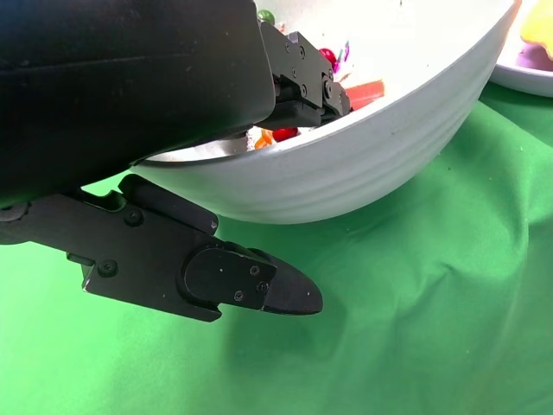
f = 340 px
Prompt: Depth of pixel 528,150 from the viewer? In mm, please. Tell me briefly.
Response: It's 180 millimetres away.

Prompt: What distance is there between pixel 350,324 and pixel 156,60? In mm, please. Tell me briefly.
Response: It's about 128 millimetres.

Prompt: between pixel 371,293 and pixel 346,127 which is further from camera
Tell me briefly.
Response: Looks like pixel 371,293.

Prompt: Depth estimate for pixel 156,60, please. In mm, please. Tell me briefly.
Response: Estimated at 74 millimetres.

